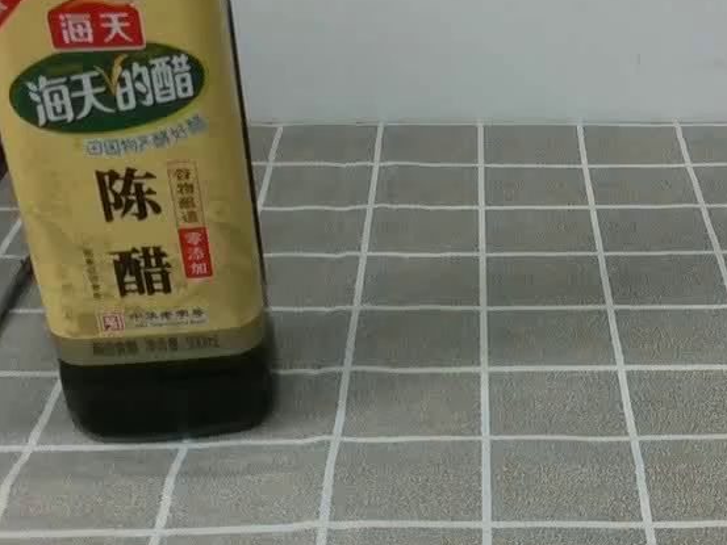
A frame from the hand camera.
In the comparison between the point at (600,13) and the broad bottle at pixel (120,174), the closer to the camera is the broad bottle at pixel (120,174).
